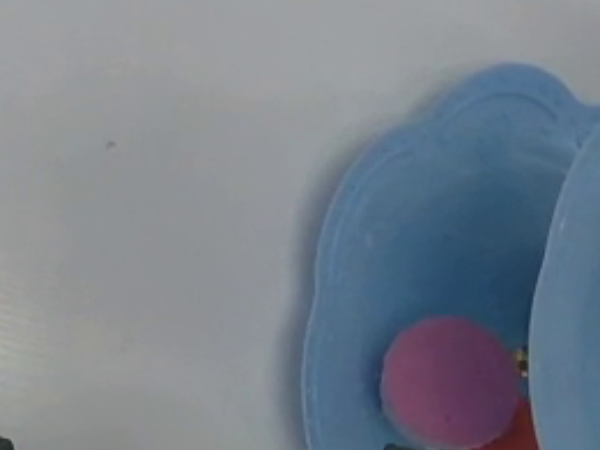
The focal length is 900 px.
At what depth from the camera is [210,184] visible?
1.192ft

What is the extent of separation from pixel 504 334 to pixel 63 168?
0.671 ft

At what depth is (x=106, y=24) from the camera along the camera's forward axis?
0.35 metres

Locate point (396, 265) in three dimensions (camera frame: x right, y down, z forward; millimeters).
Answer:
(40, 18, 391)

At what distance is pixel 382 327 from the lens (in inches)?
15.09

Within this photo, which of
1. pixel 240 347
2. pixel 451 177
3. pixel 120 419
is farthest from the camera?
pixel 451 177

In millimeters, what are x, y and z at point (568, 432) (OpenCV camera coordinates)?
(88, 68, 296)

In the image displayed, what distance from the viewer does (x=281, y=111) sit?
1.259 ft

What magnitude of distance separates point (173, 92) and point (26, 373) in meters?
0.12

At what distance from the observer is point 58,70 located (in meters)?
0.34

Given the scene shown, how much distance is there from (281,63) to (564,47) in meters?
0.16

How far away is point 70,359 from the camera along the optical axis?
12.84 inches

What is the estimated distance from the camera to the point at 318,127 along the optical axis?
0.39 meters

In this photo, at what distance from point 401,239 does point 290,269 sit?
0.05 m

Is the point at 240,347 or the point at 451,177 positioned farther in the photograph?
the point at 451,177

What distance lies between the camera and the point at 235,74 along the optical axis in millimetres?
376

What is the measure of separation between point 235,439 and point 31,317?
95 mm

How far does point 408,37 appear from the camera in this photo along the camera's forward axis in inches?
16.54

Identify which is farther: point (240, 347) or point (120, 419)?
point (240, 347)

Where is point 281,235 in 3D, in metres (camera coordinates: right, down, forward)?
(-0.008, 0.005, 0.376)

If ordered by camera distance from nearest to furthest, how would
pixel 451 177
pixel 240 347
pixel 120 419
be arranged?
pixel 120 419 → pixel 240 347 → pixel 451 177

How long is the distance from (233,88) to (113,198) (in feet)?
0.23
